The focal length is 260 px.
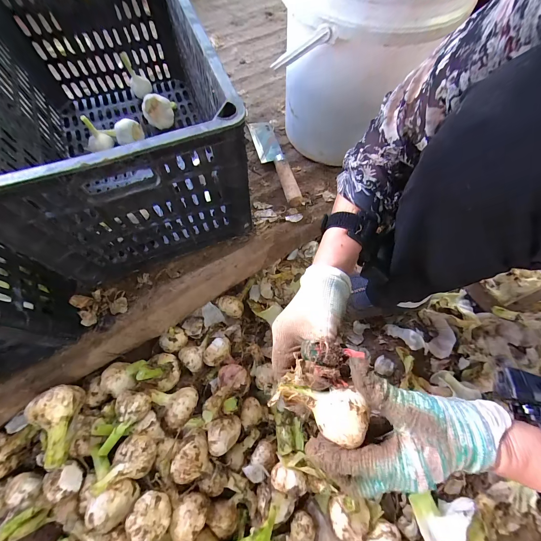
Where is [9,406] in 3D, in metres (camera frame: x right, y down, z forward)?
(-0.374, 0.195, 0.367)

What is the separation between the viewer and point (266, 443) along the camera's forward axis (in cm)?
38.0

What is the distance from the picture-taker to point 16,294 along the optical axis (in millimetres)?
318

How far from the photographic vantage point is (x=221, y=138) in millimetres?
266

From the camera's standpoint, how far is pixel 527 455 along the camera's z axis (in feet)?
0.672

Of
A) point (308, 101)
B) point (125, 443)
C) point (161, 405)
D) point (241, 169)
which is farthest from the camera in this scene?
point (308, 101)

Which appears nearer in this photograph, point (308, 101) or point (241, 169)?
point (241, 169)

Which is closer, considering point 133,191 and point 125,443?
point 133,191

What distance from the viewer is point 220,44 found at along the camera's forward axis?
788 millimetres

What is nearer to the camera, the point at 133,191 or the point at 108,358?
the point at 133,191

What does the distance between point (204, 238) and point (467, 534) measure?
570 millimetres

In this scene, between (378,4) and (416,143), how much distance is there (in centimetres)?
17.1

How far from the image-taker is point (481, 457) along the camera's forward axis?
195 millimetres

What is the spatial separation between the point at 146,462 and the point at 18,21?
729 millimetres

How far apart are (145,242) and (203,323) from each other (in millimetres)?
178

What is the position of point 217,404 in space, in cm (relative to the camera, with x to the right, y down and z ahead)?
(-7.6, 19.2, 36.6)

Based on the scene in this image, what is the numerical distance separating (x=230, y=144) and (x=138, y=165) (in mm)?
97

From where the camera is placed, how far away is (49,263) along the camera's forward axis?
340mm

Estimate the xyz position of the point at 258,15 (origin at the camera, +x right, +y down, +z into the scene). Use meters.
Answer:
(-0.043, -0.905, 0.907)

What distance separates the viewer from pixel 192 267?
0.451 m

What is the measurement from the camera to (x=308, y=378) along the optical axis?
0.232 metres

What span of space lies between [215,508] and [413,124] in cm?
53.7

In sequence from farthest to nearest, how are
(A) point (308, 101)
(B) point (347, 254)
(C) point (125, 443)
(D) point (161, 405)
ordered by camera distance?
(A) point (308, 101) > (D) point (161, 405) > (C) point (125, 443) > (B) point (347, 254)
